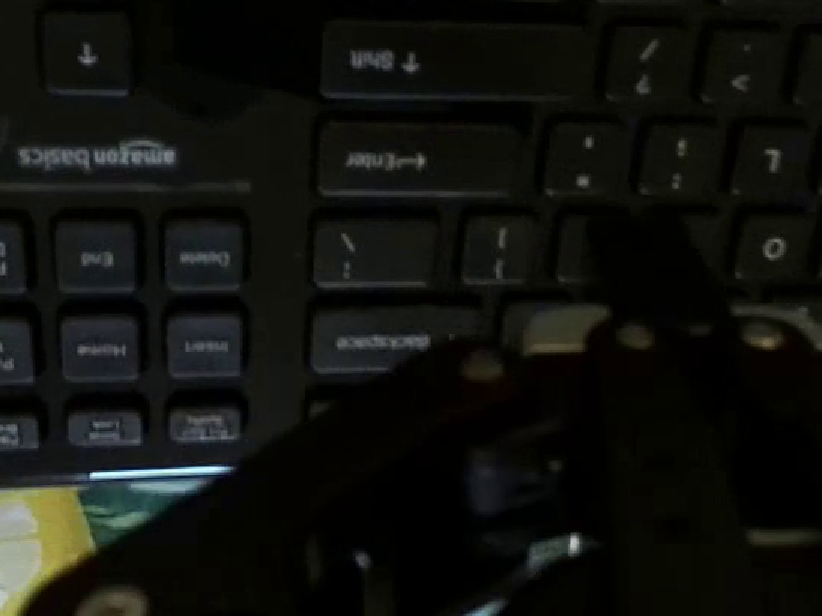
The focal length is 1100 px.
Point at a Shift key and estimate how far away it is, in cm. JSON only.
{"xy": [453, 62], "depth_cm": 19.8}
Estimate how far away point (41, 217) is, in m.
0.198
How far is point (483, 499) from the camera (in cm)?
12.2
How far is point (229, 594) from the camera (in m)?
0.087
